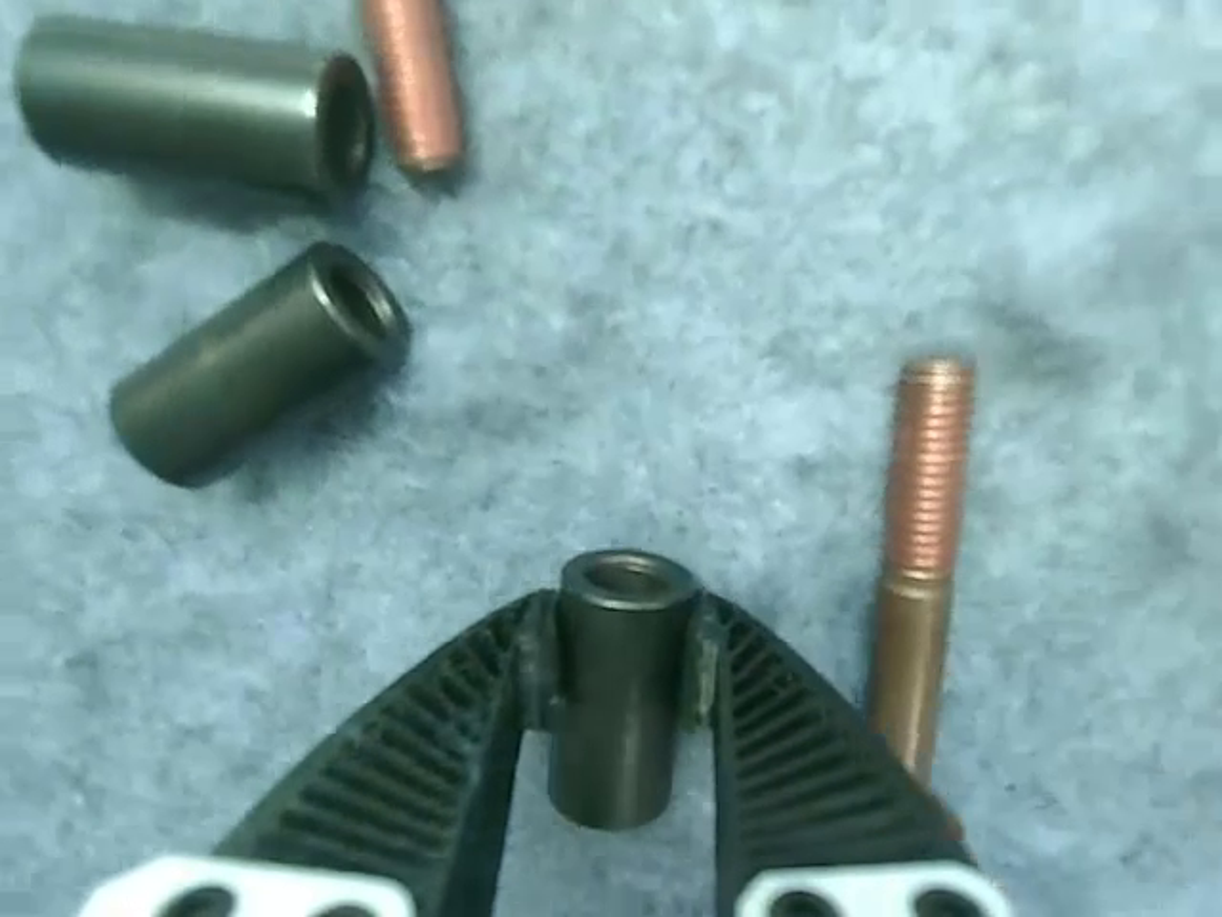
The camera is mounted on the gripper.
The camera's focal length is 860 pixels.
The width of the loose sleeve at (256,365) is 14 mm.
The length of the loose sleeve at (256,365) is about 37 mm.
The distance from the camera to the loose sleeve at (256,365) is 102 mm.
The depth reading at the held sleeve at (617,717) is 112 mm.
